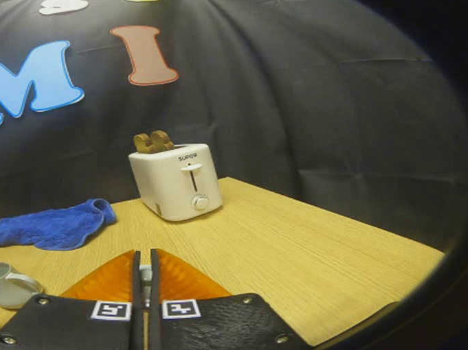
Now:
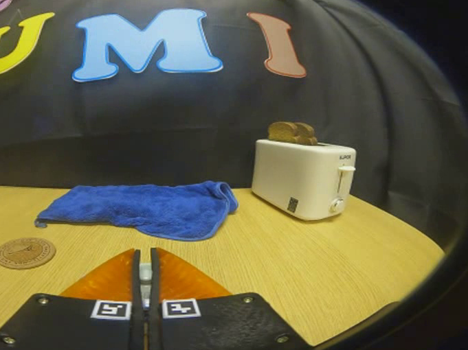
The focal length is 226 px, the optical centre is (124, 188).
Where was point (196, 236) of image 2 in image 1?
[69, 246]
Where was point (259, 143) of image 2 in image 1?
[129, 158]
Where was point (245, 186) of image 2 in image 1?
[137, 197]
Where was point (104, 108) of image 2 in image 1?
[1, 151]
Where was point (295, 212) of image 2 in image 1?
[162, 215]
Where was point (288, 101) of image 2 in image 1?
[161, 107]
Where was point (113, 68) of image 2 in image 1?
out of view
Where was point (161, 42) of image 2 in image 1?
[32, 83]
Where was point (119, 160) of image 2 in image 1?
[24, 192]
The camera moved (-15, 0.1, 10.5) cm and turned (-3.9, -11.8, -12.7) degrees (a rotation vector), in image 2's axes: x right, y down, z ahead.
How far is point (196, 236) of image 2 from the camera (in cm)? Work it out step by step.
In image 1: (69, 246)
Lens distortion: too large to triangulate
Depth ≈ 32.2 cm
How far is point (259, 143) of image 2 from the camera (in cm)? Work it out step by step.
In image 1: (129, 158)
Lens distortion: too large to triangulate
Depth ≈ 44.8 cm
